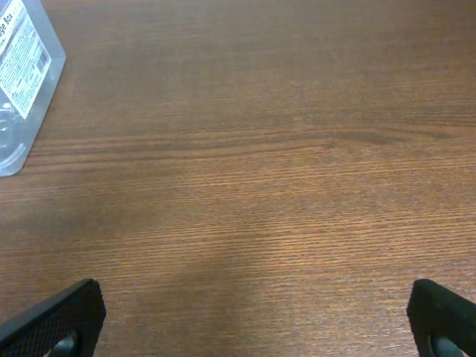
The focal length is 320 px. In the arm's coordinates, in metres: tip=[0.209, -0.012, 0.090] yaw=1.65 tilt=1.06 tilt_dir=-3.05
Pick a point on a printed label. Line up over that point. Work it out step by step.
Printed label: pixel (13, 51)
Spot straight below the gripper: (257, 349)
Gap right in the picture ≈ -0.182 m
Gap up in the picture ≈ 0.189 m
Picture right, in the arm's axes = (cos(yaw), sin(yaw)) = (cos(1.65), sin(1.65)) = (-0.079, 0.997)
Picture up, in the arm's axes = (-sin(yaw), cos(yaw)) = (-0.997, -0.079)
Move = gap right * picture right + gap up * picture up = -0.182 * (-0.079, 0.997) + 0.189 * (-0.997, -0.079) = (-0.174, -0.196) m
Target = tip + move = (0.209, -0.012) + (-0.174, -0.196) = (0.035, -0.208) m
Distance to move = sqrt((-0.174)^2 + (-0.196)^2) = 0.262 m
Already lined up (within 0.02 m)? 0.262 >= 0.02, so no
